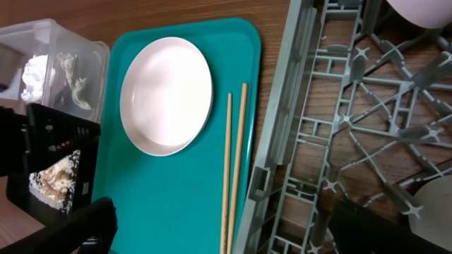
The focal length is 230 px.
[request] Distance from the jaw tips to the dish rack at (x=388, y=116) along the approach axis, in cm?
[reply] Around 13.9 centimetres to go.
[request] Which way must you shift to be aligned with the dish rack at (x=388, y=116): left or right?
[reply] Hmm, right.
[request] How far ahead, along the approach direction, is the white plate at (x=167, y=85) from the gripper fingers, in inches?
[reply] About 11.5 inches along the axis.
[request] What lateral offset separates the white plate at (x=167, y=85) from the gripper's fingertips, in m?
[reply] 0.094 metres left, approximately.
